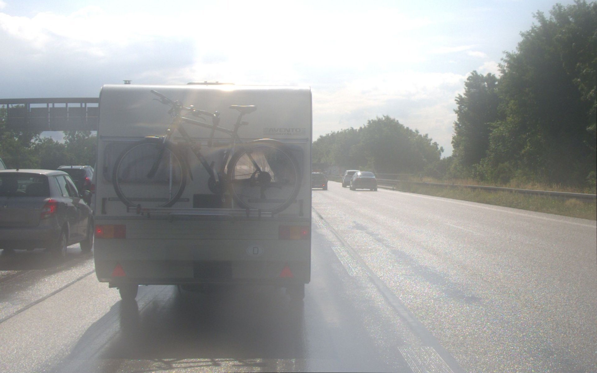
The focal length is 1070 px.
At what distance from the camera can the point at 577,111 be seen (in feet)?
172

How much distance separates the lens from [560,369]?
26.7 feet

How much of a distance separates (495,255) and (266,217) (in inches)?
387

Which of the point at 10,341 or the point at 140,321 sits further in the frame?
the point at 140,321

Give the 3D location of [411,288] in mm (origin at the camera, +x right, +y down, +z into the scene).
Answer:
(1477, 1349, 13649)

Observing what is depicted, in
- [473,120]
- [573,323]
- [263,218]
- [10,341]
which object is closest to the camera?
[10,341]

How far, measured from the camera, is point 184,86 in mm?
10637

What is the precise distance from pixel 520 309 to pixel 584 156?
4011 cm

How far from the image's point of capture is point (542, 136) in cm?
6731

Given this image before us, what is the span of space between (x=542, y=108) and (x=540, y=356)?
47.5 metres

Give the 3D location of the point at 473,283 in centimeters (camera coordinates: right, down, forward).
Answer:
(237, 134, 1425)

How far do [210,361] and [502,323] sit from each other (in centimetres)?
338

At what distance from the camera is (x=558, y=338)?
957cm

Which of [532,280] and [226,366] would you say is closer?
[226,366]

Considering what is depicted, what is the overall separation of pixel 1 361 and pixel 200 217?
232 cm

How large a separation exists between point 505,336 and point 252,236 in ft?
8.35

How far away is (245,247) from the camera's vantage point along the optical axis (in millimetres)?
10262

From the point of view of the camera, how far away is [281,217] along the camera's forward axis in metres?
10.1

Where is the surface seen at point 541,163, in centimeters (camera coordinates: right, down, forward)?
(1402, -107, 6093)

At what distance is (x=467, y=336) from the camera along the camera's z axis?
9696mm

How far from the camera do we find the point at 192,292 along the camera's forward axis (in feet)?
35.1

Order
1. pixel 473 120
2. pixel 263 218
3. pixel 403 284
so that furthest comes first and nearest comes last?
pixel 473 120, pixel 403 284, pixel 263 218
